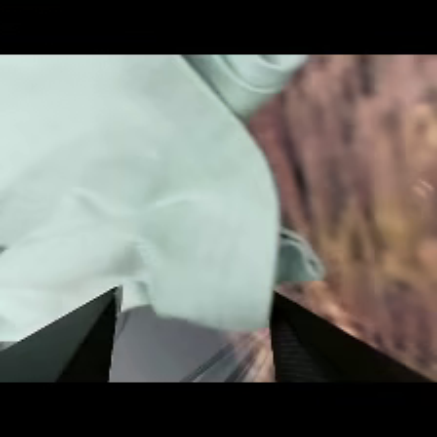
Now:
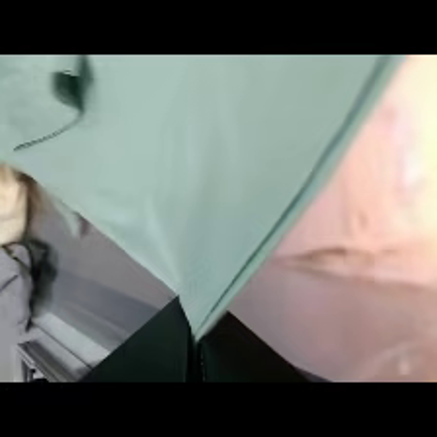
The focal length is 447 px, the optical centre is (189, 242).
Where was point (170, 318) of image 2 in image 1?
on the gripper
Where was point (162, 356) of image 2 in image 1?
on the gripper
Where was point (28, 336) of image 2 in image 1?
out of view
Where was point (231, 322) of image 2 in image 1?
on the gripper
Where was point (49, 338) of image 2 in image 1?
out of view
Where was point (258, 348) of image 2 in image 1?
on the gripper
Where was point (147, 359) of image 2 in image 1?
on the gripper
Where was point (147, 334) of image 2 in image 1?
on the gripper
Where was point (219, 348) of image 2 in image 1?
on the gripper
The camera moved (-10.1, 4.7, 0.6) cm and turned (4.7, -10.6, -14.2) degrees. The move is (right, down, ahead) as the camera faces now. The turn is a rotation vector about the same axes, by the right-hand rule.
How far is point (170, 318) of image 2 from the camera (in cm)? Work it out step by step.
In image 1: it moves with the camera, so can't triangulate
Estimated depth ≈ 16.3 cm
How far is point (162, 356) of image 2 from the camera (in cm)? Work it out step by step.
In image 1: it moves with the camera, so can't triangulate
Estimated depth ≈ 13.4 cm
